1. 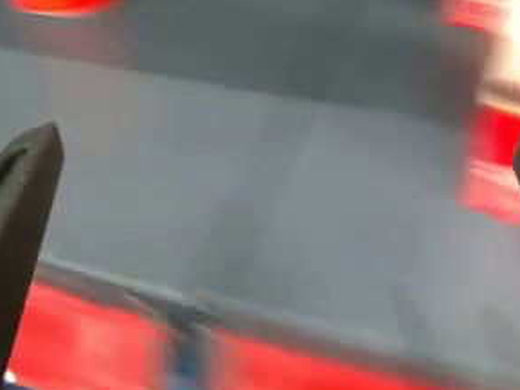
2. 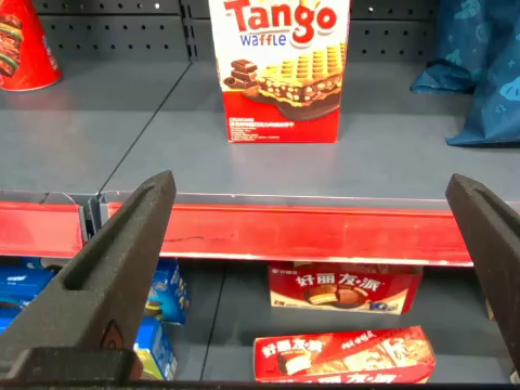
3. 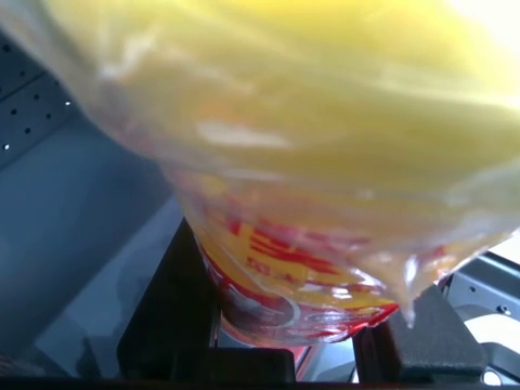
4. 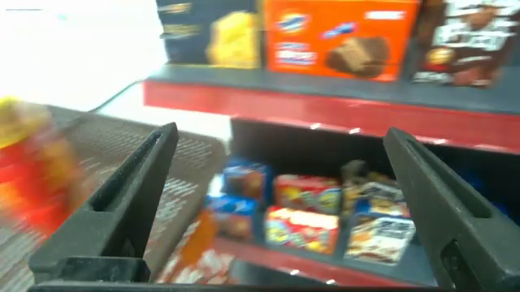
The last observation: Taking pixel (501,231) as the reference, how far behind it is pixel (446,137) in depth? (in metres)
0.240m.
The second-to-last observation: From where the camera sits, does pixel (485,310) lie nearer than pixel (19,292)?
No.
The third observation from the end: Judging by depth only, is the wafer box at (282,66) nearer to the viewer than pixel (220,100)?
Yes.
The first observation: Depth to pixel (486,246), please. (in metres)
0.223m.
